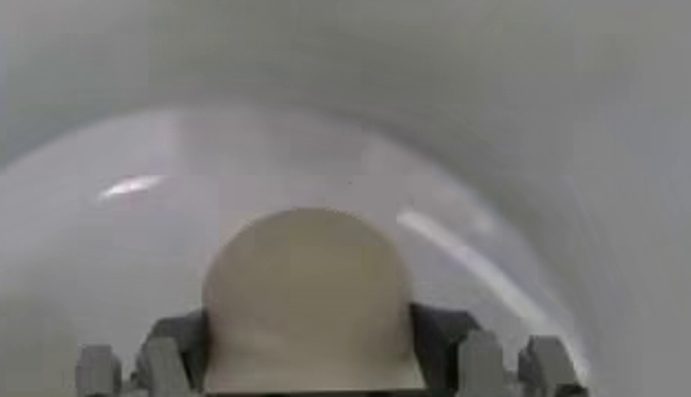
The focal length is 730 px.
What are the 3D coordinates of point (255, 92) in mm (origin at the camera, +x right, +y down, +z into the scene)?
(-40, -46, 315)

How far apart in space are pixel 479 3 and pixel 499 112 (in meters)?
0.051

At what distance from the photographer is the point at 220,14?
0.315 m

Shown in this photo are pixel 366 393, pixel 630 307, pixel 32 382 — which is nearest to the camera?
pixel 366 393

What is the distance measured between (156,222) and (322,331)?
9.9 cm

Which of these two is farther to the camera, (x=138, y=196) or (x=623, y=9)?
(x=623, y=9)

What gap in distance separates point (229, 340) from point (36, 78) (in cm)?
15.1

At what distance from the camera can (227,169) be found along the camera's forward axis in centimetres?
29.2

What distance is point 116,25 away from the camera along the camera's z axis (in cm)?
30.5

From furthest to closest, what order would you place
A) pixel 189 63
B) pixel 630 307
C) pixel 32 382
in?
1. pixel 630 307
2. pixel 189 63
3. pixel 32 382

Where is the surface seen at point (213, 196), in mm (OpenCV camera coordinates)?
(-54, -1, 294)

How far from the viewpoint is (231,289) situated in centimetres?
22.9

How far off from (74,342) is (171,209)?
6.5 cm

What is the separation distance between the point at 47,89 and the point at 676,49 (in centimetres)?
29.2

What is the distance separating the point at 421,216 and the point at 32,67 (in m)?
0.175

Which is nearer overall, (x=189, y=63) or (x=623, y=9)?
(x=189, y=63)

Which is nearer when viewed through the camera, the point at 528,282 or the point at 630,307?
the point at 528,282

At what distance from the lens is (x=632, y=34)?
355 mm

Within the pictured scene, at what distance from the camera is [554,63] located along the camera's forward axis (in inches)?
13.59

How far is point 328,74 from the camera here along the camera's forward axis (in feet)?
1.059

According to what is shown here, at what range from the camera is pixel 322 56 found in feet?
1.059

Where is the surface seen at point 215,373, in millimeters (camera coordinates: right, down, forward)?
(-40, 53, 223)

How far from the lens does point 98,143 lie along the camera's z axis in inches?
10.85
